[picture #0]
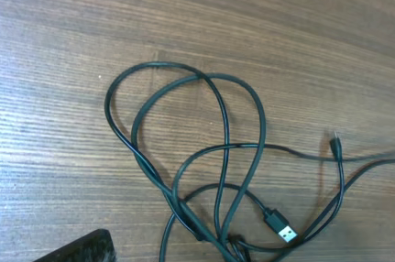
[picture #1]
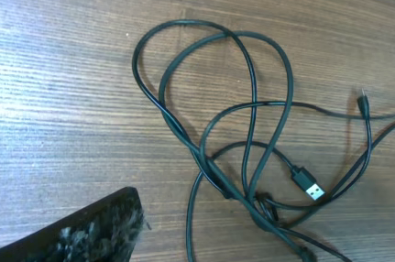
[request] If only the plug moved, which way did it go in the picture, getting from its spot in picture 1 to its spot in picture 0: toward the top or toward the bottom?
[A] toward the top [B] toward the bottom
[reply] B
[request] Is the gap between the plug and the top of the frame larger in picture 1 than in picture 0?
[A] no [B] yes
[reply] A
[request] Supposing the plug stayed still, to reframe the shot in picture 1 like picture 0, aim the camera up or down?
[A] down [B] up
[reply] B
